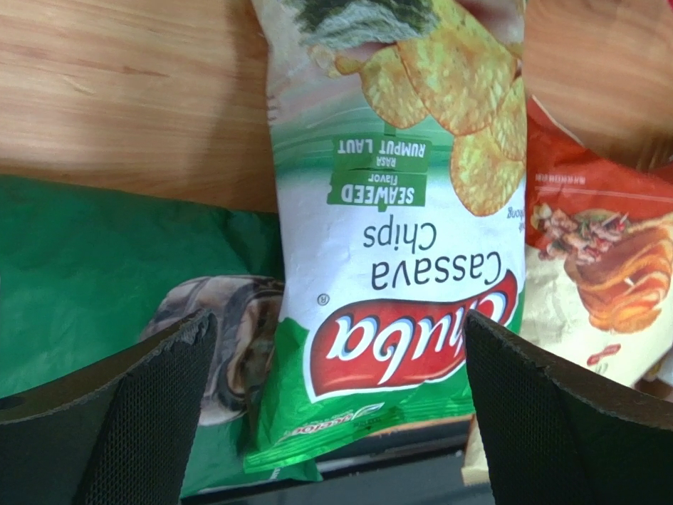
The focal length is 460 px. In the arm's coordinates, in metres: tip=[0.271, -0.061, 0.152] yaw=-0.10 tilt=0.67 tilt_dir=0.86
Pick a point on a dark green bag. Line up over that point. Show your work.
Dark green bag: pixel (39, 278)
Going straight down, the gripper lands at: (258, 237)
Error right in the image ≈ -0.096 m
Error up in the image ≈ -0.006 m
Image right, in the arm's axes = (cos(yaw), sin(yaw)) = (cos(-0.10), sin(-0.10)) = (0.995, -0.100)
Image up, in the arm's axes = (-sin(yaw), cos(yaw)) = (0.100, 0.995)
Move = error right × image right + error up × image up = -0.096 × (0.995, -0.100) + (-0.006) × (0.100, 0.995) = (-0.096, 0.004) m
Target = tip + move = (0.271, -0.061) + (-0.096, 0.004) = (0.175, -0.057) m
Length of the move = √((-0.096)² + 0.004²) = 0.096 m
Already lined up (within 0.02 m)? 0.096 ≥ 0.02, so no
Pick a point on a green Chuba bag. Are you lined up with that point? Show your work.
Green Chuba bag: pixel (392, 267)
Going straight down, the gripper lands at: (258, 237)
Error right in the image ≈ 0.049 m
Error up in the image ≈ -0.007 m
Image right, in the arm's axes = (cos(yaw), sin(yaw)) = (cos(-0.10), sin(-0.10)) = (0.995, -0.100)
Image up, in the arm's axes = (-sin(yaw), cos(yaw)) = (0.100, 0.995)
Move = error right × image right + error up × image up = 0.049 × (0.995, -0.100) + (-0.007) × (0.100, 0.995) = (0.048, -0.012) m
Target = tip + move = (0.271, -0.061) + (0.048, -0.012) = (0.319, -0.073) m
Length of the move = √(0.048² + (-0.012)²) = 0.049 m
Lined up (within 0.02 m)? 0.049 ≥ 0.02, so no
